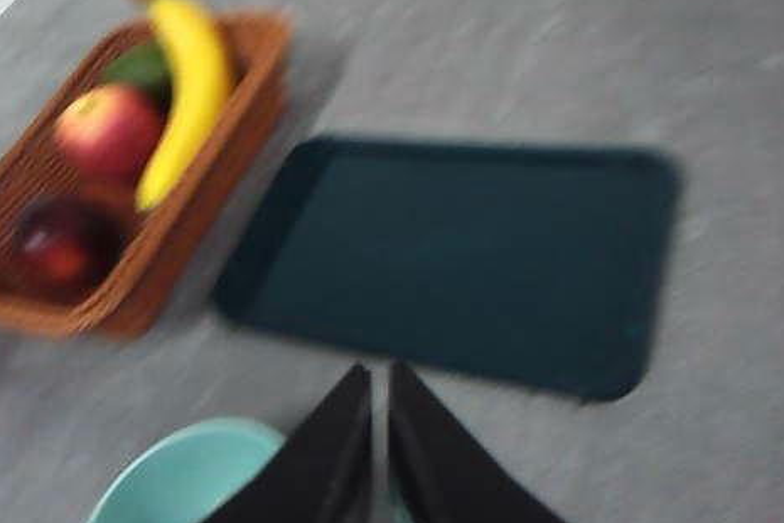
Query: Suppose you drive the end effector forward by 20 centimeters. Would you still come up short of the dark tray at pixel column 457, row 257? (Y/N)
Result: Y.
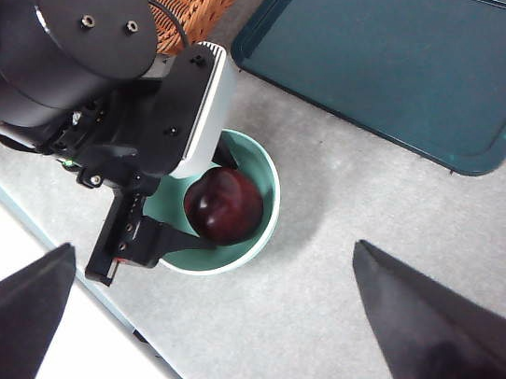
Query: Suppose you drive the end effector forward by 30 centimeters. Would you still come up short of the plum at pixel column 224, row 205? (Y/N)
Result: N.
